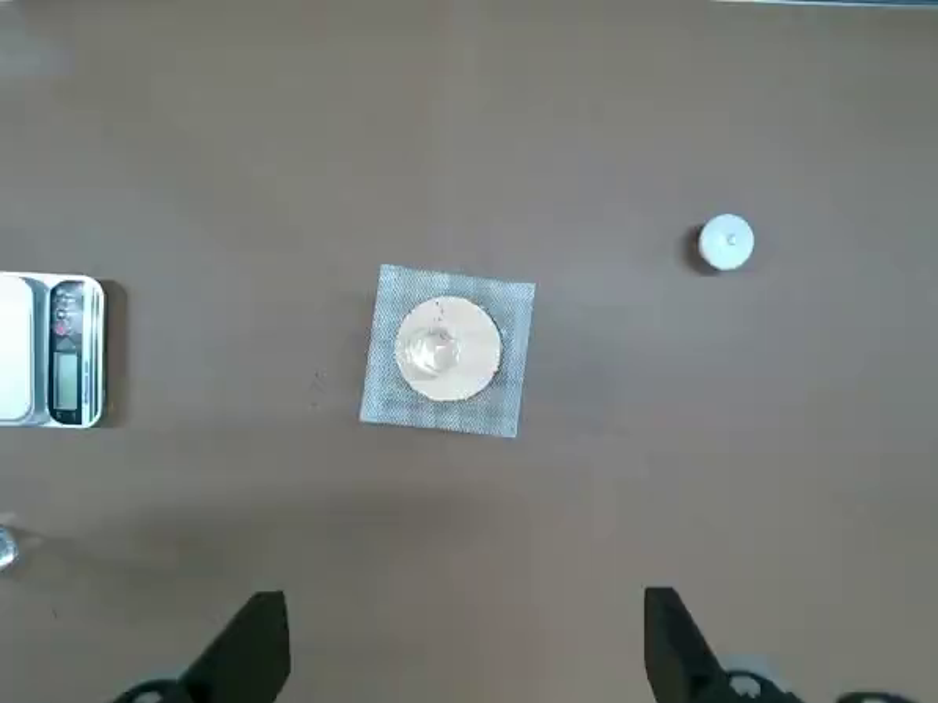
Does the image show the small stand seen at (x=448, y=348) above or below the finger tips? above
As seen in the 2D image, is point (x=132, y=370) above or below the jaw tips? above
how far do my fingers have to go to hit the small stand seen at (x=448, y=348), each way left: 3.7 cm, up: 4.1 cm, forward: 33.2 cm
